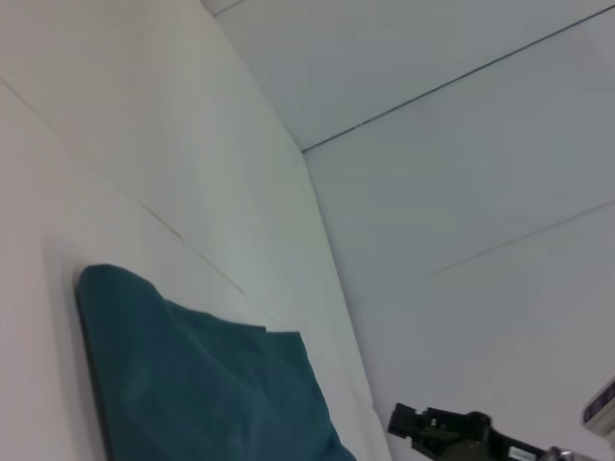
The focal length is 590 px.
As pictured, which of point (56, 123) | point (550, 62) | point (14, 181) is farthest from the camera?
point (550, 62)

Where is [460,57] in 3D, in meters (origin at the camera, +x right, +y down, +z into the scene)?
(0.289, -0.328, 1.131)

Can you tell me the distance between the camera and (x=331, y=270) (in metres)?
1.056

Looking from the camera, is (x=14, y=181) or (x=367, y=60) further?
(x=367, y=60)

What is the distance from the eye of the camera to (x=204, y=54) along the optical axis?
2.684 feet

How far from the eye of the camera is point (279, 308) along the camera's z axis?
673mm

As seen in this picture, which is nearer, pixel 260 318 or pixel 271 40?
pixel 260 318

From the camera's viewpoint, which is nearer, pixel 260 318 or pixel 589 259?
pixel 260 318

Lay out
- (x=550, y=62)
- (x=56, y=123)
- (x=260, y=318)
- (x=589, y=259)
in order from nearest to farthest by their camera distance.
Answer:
(x=56, y=123), (x=260, y=318), (x=589, y=259), (x=550, y=62)

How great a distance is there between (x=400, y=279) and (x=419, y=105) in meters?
0.372

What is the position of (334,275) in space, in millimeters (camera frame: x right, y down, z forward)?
(49, 81, 1059)

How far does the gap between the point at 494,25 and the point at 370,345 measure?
619mm

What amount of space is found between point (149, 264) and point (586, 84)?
90.4cm

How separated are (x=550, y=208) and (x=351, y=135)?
425mm

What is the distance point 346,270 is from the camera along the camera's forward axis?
1083 millimetres

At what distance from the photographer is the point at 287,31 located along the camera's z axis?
1013 millimetres

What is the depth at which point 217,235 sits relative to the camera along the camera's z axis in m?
0.577

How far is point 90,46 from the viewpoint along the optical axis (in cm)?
48.2

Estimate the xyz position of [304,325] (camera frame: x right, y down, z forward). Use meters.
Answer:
(-0.004, 0.120, 0.739)

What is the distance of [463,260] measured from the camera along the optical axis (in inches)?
39.15

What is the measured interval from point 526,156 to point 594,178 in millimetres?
116

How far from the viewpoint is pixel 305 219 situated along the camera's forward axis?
1.012 metres

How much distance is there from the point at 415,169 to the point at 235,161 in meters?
0.468
